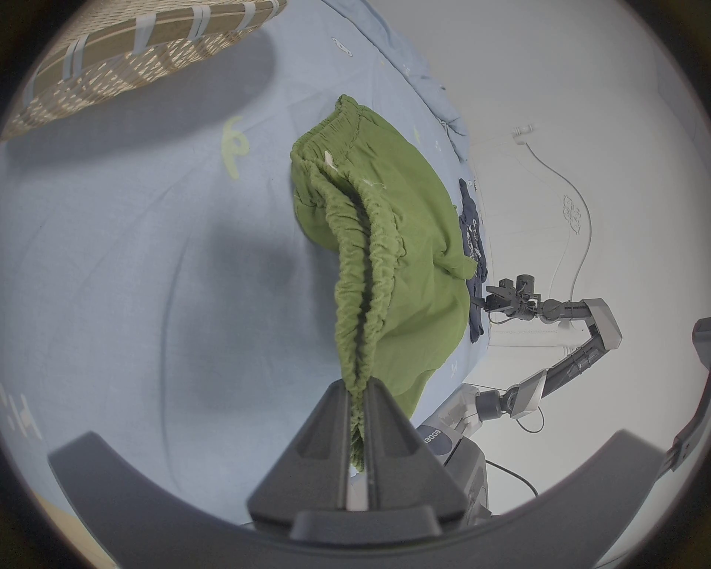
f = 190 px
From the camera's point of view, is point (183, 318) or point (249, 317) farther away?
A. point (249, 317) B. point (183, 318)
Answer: A
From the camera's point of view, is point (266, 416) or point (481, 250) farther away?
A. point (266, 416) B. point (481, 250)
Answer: B
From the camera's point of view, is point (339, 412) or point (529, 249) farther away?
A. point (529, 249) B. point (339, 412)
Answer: A
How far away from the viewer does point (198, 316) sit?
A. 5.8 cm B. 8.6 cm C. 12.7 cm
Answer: B
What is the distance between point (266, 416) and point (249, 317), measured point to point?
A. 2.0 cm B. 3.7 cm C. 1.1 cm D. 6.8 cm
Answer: D
